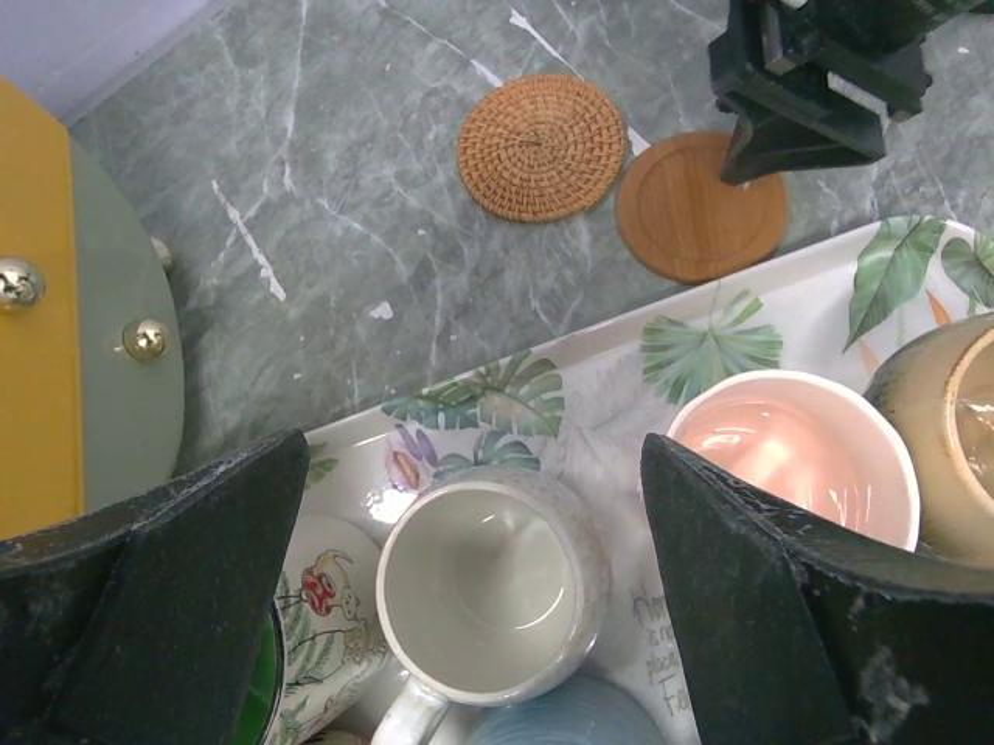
**Question:** Would telling the robot to swing its gripper rightward in the camera frame send it toward it or away from it, with respect to the tan-brown glazed mug?
(1) toward it
(2) away from it
**Answer:** (1) toward it

**Question:** Should the camera pan right to bring the tan-brown glazed mug to the centre of the shot?
(1) yes
(2) no
**Answer:** (1) yes

